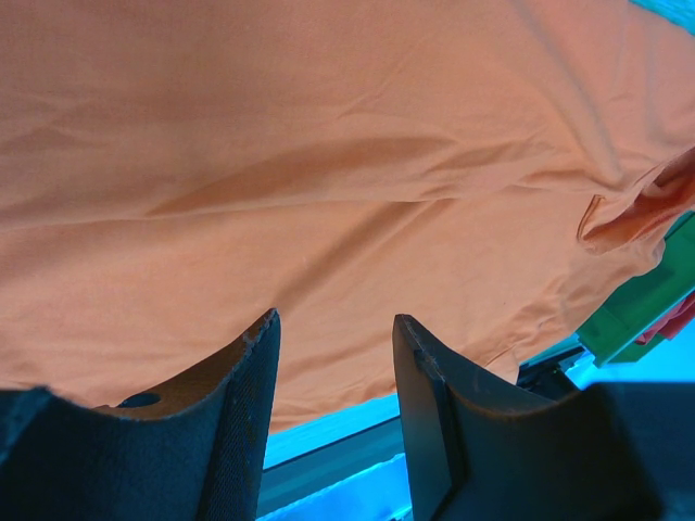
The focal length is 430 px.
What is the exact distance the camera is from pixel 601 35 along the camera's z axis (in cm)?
21.2

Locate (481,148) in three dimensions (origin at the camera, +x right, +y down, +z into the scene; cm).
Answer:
(7.1, -6.1, 22.6)

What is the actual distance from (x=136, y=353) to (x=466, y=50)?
202 millimetres

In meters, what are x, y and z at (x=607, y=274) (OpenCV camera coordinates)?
(0.276, 0.012, 0.451)

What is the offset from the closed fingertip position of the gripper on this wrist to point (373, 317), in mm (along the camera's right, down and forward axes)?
(20, 19, 142)

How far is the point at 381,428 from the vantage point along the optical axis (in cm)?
45.9

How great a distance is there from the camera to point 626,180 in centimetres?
34.1

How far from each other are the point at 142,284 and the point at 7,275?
4.5cm

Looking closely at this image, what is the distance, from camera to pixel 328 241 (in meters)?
0.216

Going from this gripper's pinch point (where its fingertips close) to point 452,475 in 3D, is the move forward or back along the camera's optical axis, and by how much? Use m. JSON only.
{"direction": "back", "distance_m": 0.081}

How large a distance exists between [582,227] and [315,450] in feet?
1.050

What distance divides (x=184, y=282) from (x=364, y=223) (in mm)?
92

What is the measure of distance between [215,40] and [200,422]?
0.114 m

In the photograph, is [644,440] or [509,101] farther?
[509,101]

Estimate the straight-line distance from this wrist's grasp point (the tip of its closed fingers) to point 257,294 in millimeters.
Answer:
80

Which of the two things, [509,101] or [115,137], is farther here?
[509,101]

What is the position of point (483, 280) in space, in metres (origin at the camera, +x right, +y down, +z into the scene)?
(0.108, 0.014, 0.339)

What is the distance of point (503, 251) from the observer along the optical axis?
321mm

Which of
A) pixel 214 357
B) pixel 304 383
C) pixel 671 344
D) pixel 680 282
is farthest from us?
pixel 671 344

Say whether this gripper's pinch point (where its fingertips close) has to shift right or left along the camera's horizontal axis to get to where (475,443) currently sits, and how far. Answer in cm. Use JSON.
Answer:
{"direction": "right", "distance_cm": 2.0}

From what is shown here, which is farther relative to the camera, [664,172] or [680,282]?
[680,282]

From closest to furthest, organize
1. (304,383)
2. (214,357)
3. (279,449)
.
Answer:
(214,357), (304,383), (279,449)

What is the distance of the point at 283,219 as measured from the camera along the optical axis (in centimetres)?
19.1

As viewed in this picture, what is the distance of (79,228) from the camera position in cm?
14.7

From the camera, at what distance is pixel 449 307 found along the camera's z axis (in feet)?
1.117

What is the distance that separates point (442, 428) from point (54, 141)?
132mm

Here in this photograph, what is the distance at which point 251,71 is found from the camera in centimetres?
14.0
